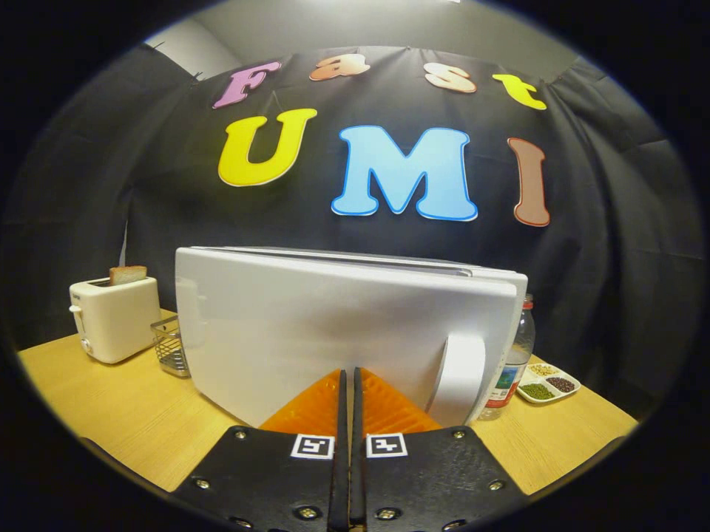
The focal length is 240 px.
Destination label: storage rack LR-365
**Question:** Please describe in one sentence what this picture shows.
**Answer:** A gripper with orange fingers faces a white appliance with a handle, with a toaster, a wire basket, a bottle and a sectioned dish nearby and colourful letters on a black cloth behind.

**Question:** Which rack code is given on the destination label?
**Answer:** LR-365

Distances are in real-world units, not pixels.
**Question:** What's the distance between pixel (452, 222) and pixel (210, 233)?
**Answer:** around 63.7 cm

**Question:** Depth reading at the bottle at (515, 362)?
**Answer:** around 22.5 cm

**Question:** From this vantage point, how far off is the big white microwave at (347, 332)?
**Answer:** around 13.9 cm

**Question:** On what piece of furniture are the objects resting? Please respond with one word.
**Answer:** Table

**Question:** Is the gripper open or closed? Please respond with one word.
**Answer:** Closed

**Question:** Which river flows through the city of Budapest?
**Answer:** The Danube

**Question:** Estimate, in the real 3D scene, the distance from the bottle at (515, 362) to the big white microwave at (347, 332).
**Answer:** around 23.5 cm

